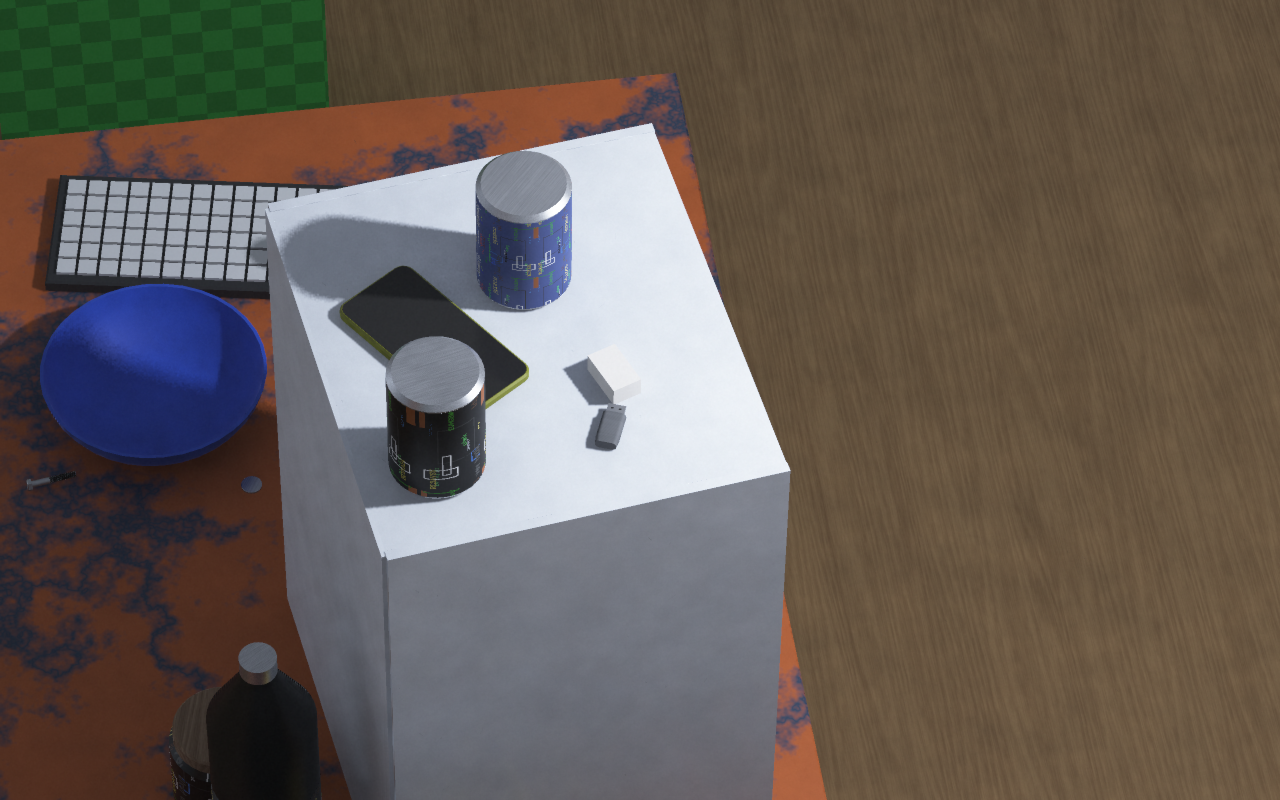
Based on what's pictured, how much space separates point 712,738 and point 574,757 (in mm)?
117

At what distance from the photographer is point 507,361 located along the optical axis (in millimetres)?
4272

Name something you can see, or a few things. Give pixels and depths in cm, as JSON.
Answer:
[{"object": "bowl", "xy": [153, 374], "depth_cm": 491.9}, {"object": "block", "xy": [614, 374], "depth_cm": 425.4}]

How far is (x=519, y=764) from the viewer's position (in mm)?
4408

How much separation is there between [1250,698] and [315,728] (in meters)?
1.542

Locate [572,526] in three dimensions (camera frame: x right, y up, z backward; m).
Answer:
(-0.051, -0.095, -4.192)

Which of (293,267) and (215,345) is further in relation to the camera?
(215,345)

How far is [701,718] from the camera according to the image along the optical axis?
4.433m

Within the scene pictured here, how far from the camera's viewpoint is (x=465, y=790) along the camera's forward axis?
4.414 meters

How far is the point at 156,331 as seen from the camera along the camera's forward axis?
194.18 inches

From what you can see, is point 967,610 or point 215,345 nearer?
point 215,345

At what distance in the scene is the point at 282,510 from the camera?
4.673m

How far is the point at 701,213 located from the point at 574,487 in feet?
2.911

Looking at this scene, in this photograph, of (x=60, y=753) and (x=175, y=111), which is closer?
(x=60, y=753)

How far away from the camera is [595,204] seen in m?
4.387

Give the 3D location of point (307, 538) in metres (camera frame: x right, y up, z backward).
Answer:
(-0.272, -0.113, -4.554)

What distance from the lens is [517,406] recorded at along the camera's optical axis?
13.959 ft

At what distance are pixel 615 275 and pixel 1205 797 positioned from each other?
1.463 meters
